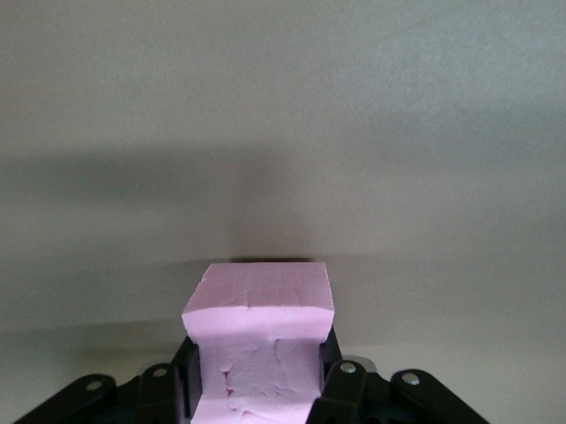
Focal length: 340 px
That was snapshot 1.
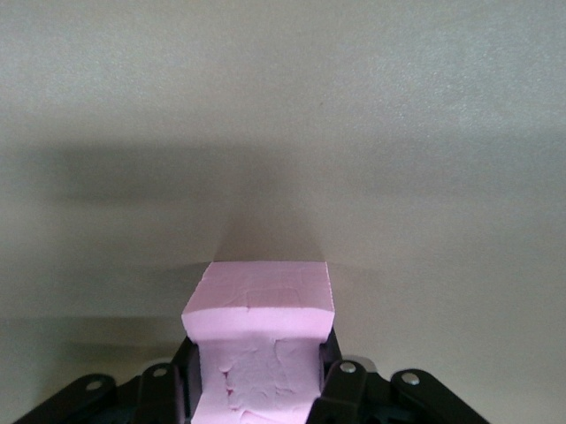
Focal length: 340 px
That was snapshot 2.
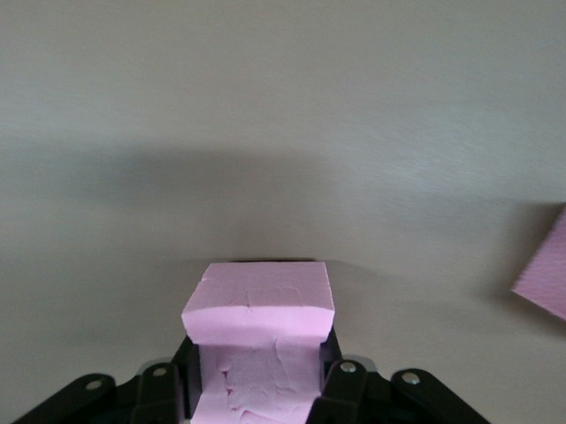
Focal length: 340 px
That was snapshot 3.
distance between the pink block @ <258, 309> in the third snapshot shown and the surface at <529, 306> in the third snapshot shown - 17.0 centimetres
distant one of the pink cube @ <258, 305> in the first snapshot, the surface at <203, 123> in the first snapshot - The surface at <203, 123> in the first snapshot
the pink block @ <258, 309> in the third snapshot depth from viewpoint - 13.2 centimetres
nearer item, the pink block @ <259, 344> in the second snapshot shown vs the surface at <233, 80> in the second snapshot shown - The pink block @ <259, 344> in the second snapshot shown
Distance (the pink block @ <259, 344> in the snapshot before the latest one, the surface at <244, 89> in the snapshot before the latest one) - 11.6 centimetres
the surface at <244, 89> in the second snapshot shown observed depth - 16.4 centimetres
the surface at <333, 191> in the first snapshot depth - 18.9 centimetres
